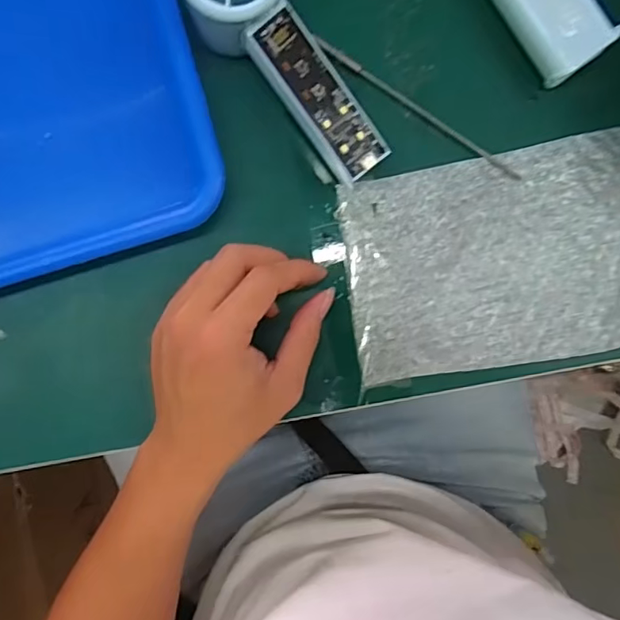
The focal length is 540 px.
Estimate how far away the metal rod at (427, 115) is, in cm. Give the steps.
Edge pixels: (315, 41), (521, 179)
True size ~ 14.5 cm
Size in the image = sqrt((521 - 315)**2 + (179 - 41)**2) = 248 px
Distance from the camera = focal length * true size / size in the image = 540 * 14.5 / 248 = 31.6 cm
